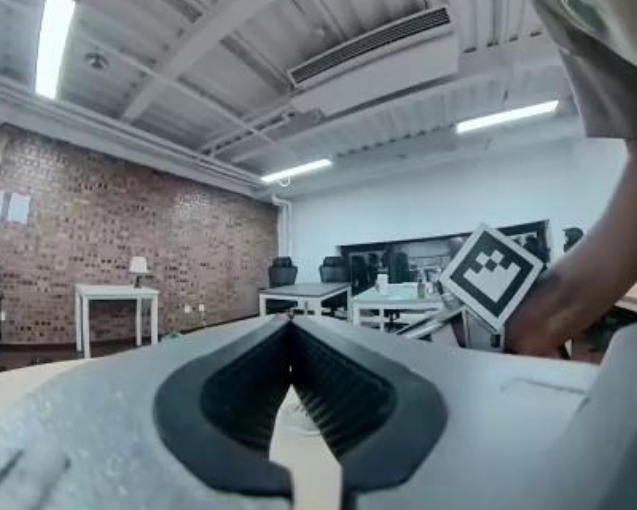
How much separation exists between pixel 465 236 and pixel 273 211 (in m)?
3.718

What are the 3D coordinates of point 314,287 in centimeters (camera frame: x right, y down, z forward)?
(-4.8, 42.8, 318.7)

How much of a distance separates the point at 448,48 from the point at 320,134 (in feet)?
7.473

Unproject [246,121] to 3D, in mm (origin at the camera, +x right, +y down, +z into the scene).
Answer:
(-902, -1665, 2617)

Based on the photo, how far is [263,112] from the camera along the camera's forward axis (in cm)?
242.5

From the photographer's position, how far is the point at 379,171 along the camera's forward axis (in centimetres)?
354.7

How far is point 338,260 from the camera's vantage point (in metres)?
4.303

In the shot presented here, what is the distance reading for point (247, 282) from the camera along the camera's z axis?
4.335 metres

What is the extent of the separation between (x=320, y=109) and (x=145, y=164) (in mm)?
2416

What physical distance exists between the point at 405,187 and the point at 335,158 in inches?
54.06

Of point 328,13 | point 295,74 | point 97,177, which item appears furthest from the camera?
point 97,177

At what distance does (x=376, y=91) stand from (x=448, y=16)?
0.955 metres

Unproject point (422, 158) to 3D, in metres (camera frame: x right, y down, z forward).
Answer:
(1.521, -1.306, 3.137)

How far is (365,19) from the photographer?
1370 millimetres

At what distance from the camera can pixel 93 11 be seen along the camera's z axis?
29.35 inches

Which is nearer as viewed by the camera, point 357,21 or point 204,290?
point 357,21

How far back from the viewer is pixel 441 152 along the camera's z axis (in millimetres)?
3003

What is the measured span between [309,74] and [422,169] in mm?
2948

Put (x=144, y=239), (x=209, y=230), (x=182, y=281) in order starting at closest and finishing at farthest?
1. (x=144, y=239)
2. (x=182, y=281)
3. (x=209, y=230)

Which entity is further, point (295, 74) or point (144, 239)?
point (144, 239)

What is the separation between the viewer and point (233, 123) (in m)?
2.730

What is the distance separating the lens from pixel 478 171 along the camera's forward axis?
3512mm

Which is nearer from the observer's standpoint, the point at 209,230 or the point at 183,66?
the point at 183,66
